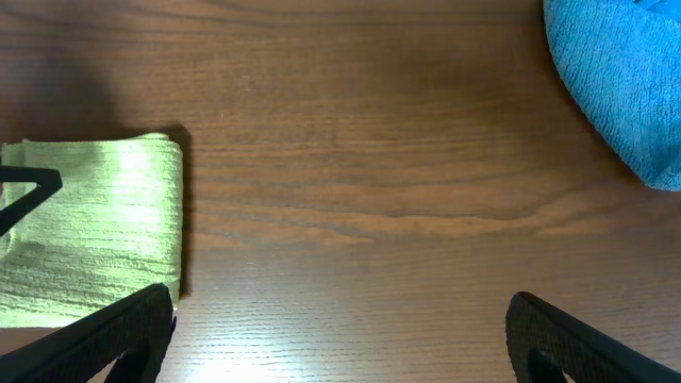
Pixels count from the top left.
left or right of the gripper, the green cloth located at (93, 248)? For the green cloth, it's left.
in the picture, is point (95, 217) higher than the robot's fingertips Yes.
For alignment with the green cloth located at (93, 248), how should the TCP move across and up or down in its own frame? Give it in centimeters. It's 19.8 cm to the left and 8.6 cm down in the gripper's frame.
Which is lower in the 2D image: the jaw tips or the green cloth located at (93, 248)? The jaw tips are lower in the 2D image.
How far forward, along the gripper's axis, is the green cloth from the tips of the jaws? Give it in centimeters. Estimated 15.8 cm.
